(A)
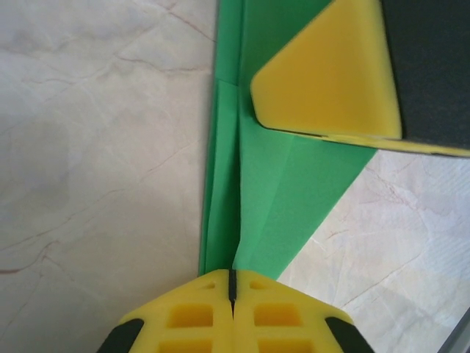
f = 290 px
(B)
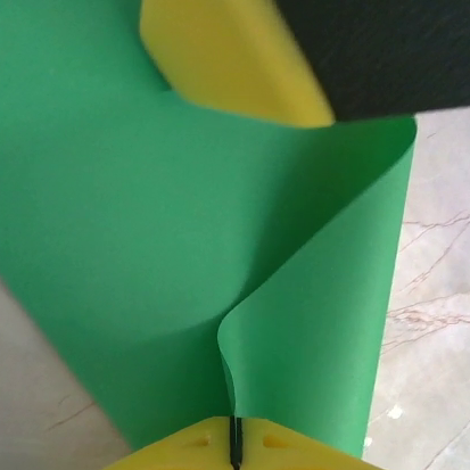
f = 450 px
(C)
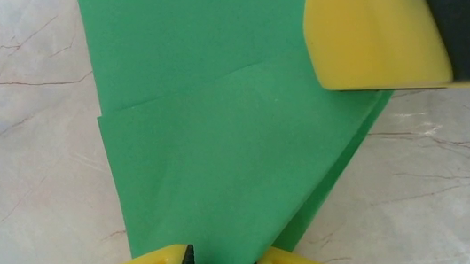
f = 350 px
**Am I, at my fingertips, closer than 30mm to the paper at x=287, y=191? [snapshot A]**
No.

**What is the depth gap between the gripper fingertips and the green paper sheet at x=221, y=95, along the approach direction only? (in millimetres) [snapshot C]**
28mm.

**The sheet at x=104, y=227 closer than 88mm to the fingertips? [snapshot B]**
Yes.

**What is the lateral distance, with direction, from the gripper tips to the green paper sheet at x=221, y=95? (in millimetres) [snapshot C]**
Right 1mm.

